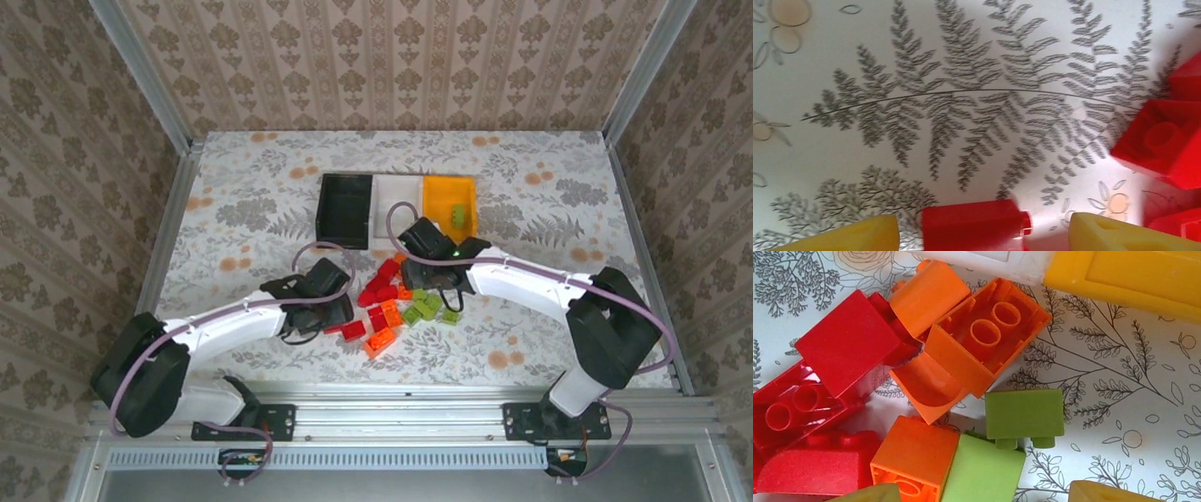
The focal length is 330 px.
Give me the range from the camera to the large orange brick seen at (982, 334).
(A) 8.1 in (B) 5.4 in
B
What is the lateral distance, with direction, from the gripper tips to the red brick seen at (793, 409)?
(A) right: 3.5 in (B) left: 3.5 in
B
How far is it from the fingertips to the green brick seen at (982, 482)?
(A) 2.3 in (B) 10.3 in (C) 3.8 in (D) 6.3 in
A
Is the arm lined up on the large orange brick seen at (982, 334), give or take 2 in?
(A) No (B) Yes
B
